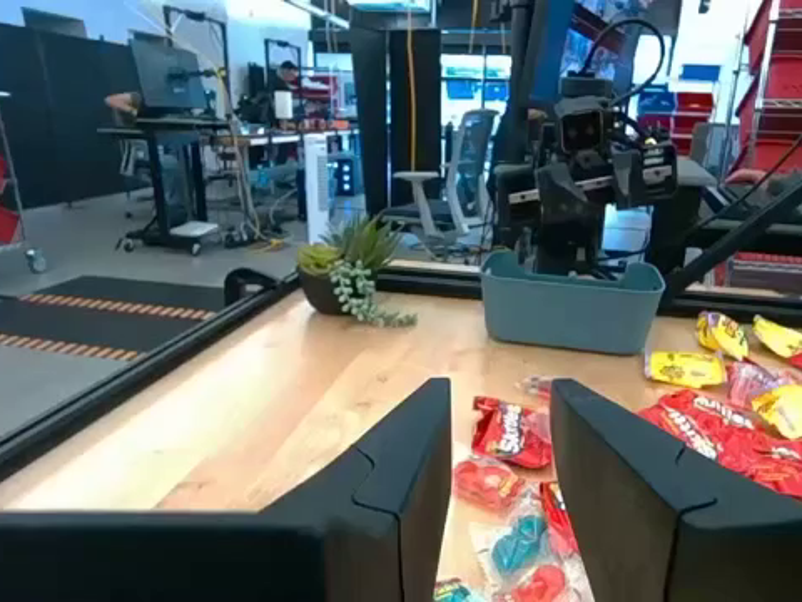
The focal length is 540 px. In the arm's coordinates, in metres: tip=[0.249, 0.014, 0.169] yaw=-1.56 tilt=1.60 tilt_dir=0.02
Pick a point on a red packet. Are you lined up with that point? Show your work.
Red packet: at (512, 433)
Spot straight below the gripper: below the picture
Gap right in the picture ≈ 0.030 m
Gap up in the picture ≈ 0.270 m
Picture right, in the arm's axes = (cos(yaw), sin(yaw)) = (cos(-1.56), sin(-1.56)) = (0.011, -1.000)
Picture up, in the arm's axes = (-sin(yaw), cos(yaw)) = (1.000, 0.011)
Move = gap right × picture right + gap up × picture up = 0.030 × (0.011, -1.000) + 0.270 × (1.000, 0.011) = (0.270, -0.027) m
Goal = tip + move = (0.249, 0.014) + (0.270, -0.027) = (0.519, -0.013) m
Distance to move = √(0.270² + (-0.027)²) = 0.271 m
Lined up (within 0.02 m)? 0.271 ≥ 0.02, so no
